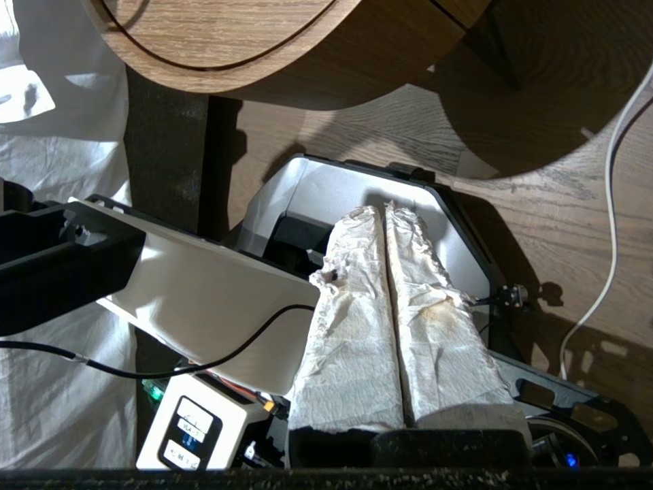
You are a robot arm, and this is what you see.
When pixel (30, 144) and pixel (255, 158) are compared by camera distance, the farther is pixel (255, 158).
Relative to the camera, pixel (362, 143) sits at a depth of 92.4 centimetres.
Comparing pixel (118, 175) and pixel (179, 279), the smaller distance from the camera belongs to pixel (179, 279).
